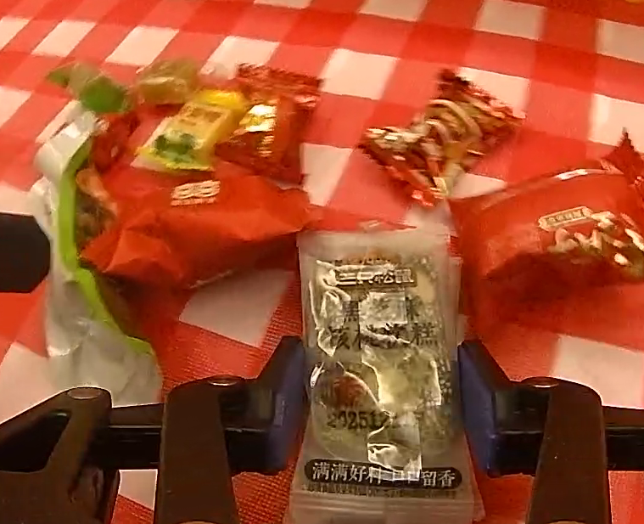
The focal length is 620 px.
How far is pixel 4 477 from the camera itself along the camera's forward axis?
67 mm

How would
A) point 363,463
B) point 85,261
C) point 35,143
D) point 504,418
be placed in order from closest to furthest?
point 504,418
point 363,463
point 85,261
point 35,143

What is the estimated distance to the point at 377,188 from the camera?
0.212 meters

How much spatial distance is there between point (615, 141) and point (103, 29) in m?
0.250

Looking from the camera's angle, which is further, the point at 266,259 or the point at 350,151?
the point at 350,151

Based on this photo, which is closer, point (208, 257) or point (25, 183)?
point (208, 257)

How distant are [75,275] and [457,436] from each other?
4.41 inches

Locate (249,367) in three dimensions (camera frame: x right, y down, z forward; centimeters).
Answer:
(-2.1, 3.0, 17.9)

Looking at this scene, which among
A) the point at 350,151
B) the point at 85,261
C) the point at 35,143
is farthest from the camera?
the point at 35,143

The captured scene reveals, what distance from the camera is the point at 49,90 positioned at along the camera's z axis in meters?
0.273

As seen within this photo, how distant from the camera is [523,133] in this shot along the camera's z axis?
0.219 meters

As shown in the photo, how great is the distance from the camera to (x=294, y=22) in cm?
27.7

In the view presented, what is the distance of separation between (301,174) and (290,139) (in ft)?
0.043

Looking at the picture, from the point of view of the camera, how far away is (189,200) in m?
0.183

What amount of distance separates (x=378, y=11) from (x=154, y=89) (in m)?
0.109

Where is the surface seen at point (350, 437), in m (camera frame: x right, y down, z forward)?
(0.005, 0.037, 0.130)

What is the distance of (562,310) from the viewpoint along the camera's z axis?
17.6cm

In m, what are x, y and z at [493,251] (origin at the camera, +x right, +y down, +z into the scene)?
(0.045, -0.002, 0.162)

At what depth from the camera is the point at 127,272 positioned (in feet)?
0.564

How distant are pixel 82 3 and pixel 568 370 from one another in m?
0.310

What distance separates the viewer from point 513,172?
209mm

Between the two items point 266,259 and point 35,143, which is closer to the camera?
point 266,259

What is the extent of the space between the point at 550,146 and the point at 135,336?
6.05 inches
